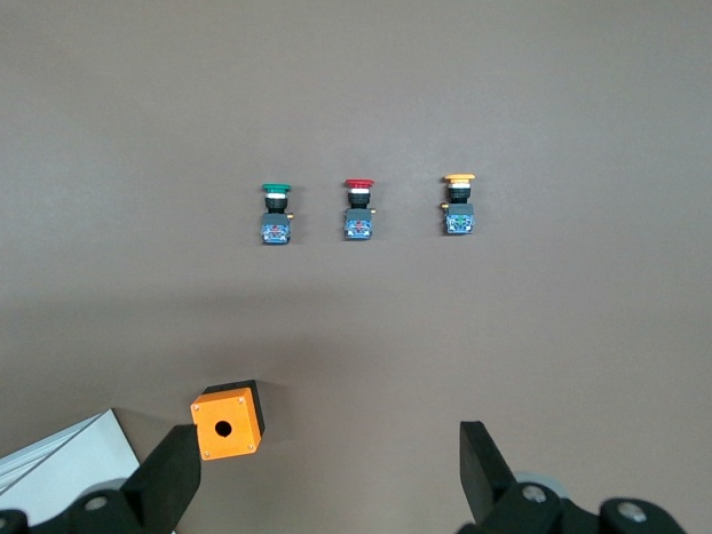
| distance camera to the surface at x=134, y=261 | 61 cm |
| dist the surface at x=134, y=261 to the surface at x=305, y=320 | 25 cm |
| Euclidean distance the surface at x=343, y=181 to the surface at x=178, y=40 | 29 cm |
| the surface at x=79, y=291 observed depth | 62 cm |
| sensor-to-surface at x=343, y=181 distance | 60 cm |
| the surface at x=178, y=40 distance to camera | 58 cm |
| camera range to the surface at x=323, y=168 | 60 cm |
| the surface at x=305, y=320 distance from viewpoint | 62 cm |
